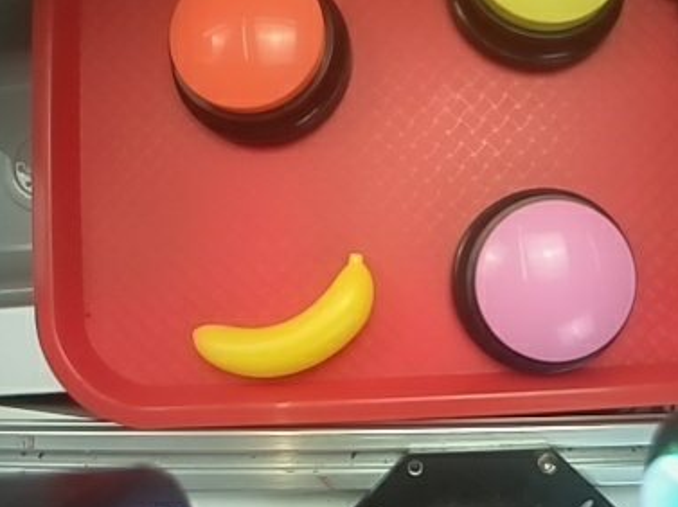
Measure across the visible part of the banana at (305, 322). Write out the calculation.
Physical size ≈ 8.0 cm
Edge pixels: (215, 366), (375, 290)
Size in pixels = √((375 - 215)² + (366 - 290)²) = 177 px
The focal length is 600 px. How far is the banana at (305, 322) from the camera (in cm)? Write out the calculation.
Depth = focal length × physical size / size in pixels = 600 × 8.0 / 177 = 27.1 cm
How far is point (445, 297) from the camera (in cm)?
29.1
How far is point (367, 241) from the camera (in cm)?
29.0
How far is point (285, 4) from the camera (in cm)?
25.6
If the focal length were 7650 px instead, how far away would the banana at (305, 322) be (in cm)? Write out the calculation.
Depth = focal length × physical size / size in pixels = 7650 × 8.0 / 177 = 345.8 cm
